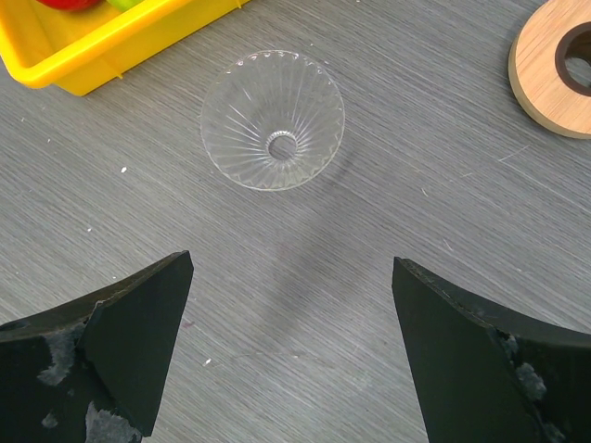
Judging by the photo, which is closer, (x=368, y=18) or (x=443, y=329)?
(x=443, y=329)

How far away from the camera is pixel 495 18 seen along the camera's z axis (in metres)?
0.31

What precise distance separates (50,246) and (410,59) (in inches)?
14.26

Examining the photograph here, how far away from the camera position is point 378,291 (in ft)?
0.98

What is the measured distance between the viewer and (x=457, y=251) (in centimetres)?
29.8

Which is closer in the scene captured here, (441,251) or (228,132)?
(228,132)

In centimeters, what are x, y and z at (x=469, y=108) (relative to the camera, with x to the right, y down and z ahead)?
(14.9, -9.6, 30.8)

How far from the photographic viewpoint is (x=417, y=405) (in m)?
0.29

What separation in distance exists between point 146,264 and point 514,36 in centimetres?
37.7

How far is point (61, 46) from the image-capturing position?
34.0 centimetres

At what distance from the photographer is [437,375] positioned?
0.336ft

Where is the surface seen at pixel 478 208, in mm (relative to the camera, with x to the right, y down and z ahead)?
(152, -11, 300)

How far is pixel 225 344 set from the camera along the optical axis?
306 mm

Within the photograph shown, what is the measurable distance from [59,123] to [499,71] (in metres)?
0.40

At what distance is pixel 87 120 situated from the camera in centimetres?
33.5

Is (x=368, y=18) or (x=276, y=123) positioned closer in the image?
(x=276, y=123)

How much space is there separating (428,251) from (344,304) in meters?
0.08
